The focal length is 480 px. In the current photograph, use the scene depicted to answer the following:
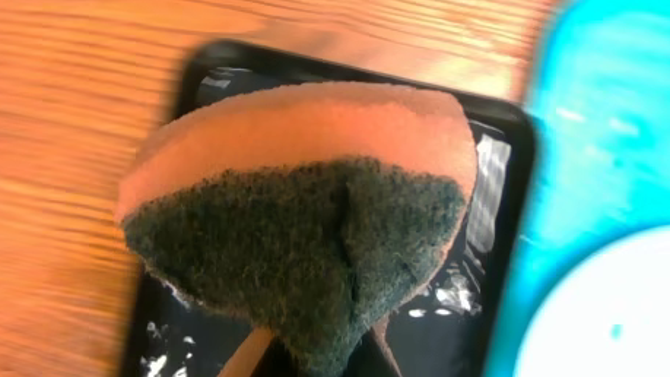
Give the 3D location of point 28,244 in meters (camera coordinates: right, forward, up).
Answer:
(-0.181, 0.276, -0.033)

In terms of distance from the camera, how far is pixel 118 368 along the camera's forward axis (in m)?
0.277

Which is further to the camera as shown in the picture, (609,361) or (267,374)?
(609,361)

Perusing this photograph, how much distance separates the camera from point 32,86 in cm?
26.9

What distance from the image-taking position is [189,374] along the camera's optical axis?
277 mm

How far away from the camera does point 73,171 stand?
272mm

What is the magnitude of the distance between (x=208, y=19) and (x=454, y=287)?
20.6 cm

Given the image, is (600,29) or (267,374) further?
(600,29)

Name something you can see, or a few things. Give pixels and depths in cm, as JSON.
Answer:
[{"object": "black tray", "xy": [161, 371], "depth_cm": 27.7}, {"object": "turquoise tray", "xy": [615, 78], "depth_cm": 26.0}]

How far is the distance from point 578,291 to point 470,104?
4.75 inches

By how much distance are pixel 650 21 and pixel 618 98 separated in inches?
1.78

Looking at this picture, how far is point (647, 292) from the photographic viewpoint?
0.268 meters

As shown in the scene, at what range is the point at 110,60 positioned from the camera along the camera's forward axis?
26.7 centimetres

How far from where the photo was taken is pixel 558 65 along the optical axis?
25.9 centimetres

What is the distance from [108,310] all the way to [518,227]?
23.9 centimetres

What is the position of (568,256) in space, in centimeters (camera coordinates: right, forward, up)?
(13.0, 26.9, -3.8)

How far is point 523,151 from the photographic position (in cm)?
25.9
